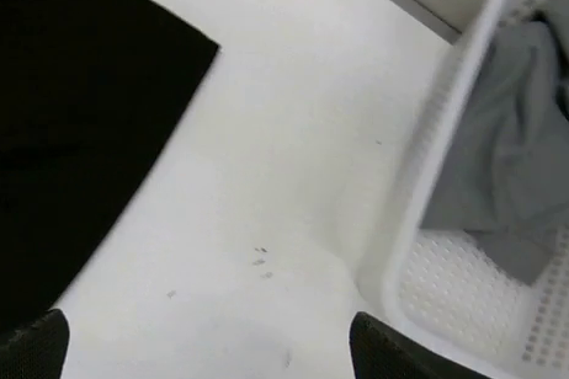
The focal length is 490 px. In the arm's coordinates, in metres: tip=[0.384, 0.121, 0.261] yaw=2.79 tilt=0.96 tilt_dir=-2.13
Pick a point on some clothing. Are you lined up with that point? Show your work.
Clothing: pixel (3, 102)
Spot straight below the gripper: (134, 301)
Gap right in the image ≈ -0.101 m
Gap up in the image ≈ 0.150 m
Image right, in the arm's axes = (cos(yaw), sin(yaw)) = (cos(2.79), sin(2.79)) = (-0.939, 0.344)
Image up, in the arm's axes = (-sin(yaw), cos(yaw)) = (-0.344, -0.939)
Move = gap right · image right + gap up · image up = -0.101 · (-0.939, 0.344) + 0.150 · (-0.344, -0.939) = (0.043, -0.176) m
New position = tip + move = (0.384, 0.121) + (0.043, -0.176) = (0.427, -0.055) m
Length of the move = √(0.043² + (-0.176)²) = 0.181 m
Lined up (within 0.02 m)? 0.181 ≥ 0.02, so no
